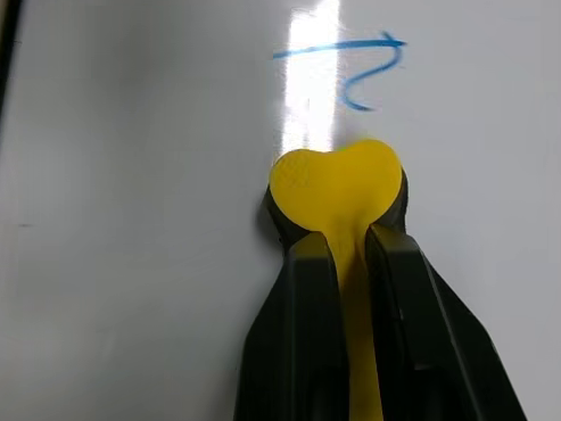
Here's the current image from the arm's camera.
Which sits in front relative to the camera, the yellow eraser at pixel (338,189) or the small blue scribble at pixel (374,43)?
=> Closer: the yellow eraser
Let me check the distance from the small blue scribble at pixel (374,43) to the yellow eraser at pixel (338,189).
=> Around 2.0 inches, point to point.
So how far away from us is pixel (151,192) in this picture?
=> Its depth is about 4.5 inches.
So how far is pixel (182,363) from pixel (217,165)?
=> 2.0 inches
